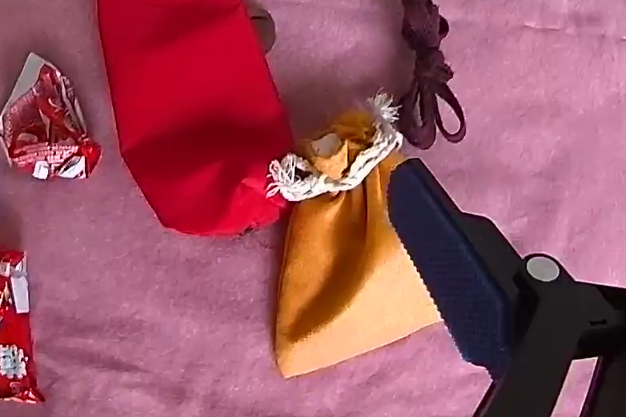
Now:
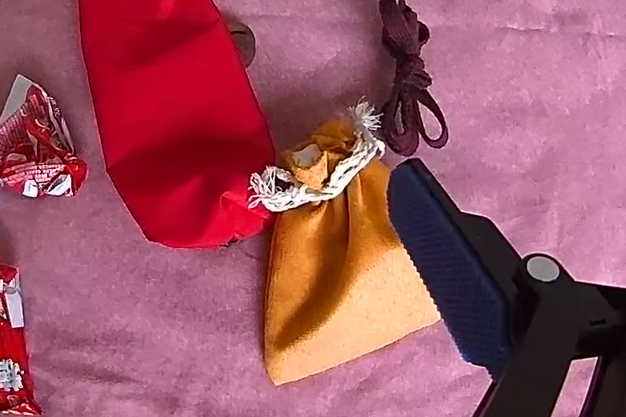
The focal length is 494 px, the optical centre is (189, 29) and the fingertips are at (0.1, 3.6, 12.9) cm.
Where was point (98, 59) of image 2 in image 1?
[114, 40]
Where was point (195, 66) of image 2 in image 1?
[214, 49]
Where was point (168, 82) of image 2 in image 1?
[187, 66]
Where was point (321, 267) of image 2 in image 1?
[337, 258]
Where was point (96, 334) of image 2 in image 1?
[104, 321]
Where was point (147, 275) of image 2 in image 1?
[159, 262]
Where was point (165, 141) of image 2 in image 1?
[182, 125]
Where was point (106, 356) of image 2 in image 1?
[113, 344]
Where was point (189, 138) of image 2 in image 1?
[207, 124]
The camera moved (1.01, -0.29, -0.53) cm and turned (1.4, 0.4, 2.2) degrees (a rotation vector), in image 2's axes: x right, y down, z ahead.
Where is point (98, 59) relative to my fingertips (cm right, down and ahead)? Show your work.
Match in image 1: (114, 40)
Lens distortion: too large to triangulate
Depth ≈ 29.8 cm
Right of the camera = (x - centre x) × depth / focal length = (98 - 189) × 29.8 / 494 = -5.5 cm
Down from the camera = (y - centre y) × depth / focal length = (59 - 29) × 29.8 / 494 = 1.8 cm
Offset = (right, down, depth) - fingertips = (-5.5, 1.8, 29.8) - (0.1, 3.6, 12.9) = (-5.6, -1.8, 16.9) cm
Would closing now pinch that exact spot? no
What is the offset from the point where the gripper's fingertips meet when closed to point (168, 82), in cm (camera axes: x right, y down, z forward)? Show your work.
Match in image 1: (187, 66)
Lens distortion: small
Corrected for the turn = (187, 66) rotated by (-1.4, -0.4, -2.2) degrees = (185, 78)
Shift in x = 185 - 168 = 17 px
Pixels from centre = 185 - 189 = -4 px
Depth = (focal length × move right - pixels from centre × move ahead) / shift = (494 × 1.01 - (-4) × (-0.53)) / 17 = (498.94 - 2.12) / 17 = 496.82 / 17 = 29.2 cm
Right of the camera = (x - centre x) × depth / focal length = (168 - 189) × 29.2 / 494 = -1.2 cm
Down from the camera = (y - centre y) × depth / focal length = (82 - 29) × 29.2 / 494 = 3.1 cm
Offset = (right, down, depth) - fingertips = (-1.2, 3.1, 29.2) - (0.1, 3.6, 12.9) = (-1.3, -0.5, 16.3) cm
Would closing now pinch that exact spot? no
